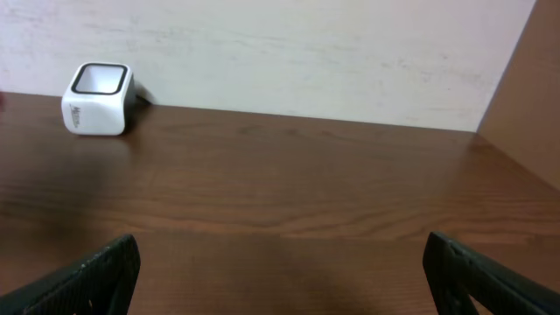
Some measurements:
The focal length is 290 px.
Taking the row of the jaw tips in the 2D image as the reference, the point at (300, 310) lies below it.
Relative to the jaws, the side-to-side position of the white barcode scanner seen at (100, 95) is 27.0 cm to the left.
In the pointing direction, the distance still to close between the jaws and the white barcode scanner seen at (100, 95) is 35.1 cm.
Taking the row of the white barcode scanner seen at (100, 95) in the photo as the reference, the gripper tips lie below it.
